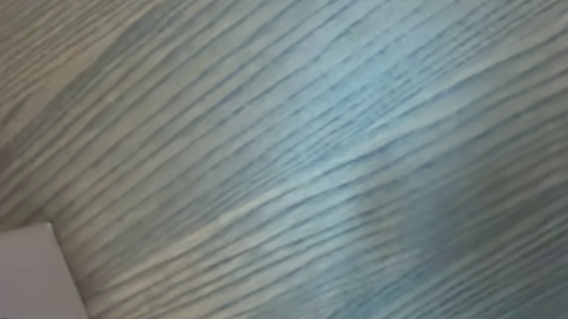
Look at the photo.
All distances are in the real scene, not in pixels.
Euclidean the spot at (451, 223)–the spot at (49, 238): 22.7 cm
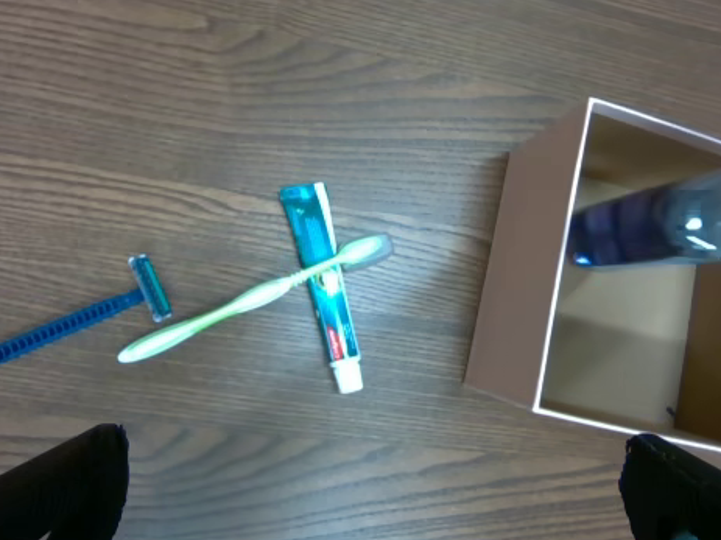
Euclidean the spot at (631, 279)–the spot at (594, 294): 3.7 cm
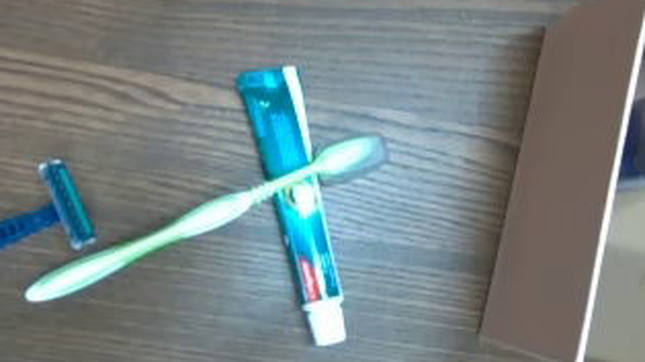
Euclidean the spot at (486, 250)–the spot at (562, 13): 14.8 cm
